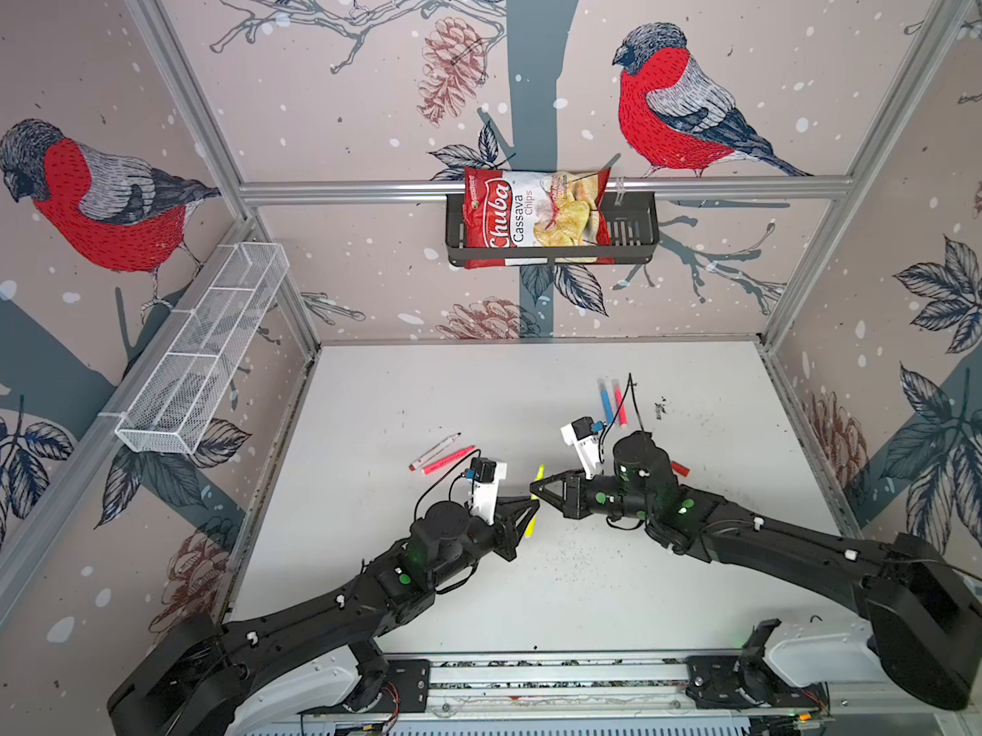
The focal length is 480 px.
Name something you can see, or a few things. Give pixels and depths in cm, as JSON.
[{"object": "black wire basket", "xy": [633, 219], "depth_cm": 96.1}, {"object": "red cassava chips bag", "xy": [506, 207], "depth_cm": 89.1}, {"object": "aluminium mounting rail", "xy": [465, 688], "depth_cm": 75.7}]
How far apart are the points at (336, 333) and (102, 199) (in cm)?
60.8
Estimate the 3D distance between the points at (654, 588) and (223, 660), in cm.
66.1
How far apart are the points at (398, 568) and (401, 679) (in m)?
0.251
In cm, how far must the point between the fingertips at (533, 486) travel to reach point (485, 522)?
11.3
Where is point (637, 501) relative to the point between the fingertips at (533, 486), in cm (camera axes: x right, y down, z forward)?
13.5, -0.9, -13.4
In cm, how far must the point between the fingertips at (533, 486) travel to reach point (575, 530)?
19.3
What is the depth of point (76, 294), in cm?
62.8
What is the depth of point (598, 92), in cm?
85.6
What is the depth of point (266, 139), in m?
0.897
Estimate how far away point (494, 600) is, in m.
0.843
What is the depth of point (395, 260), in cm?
109.4
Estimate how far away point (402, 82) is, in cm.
83.6
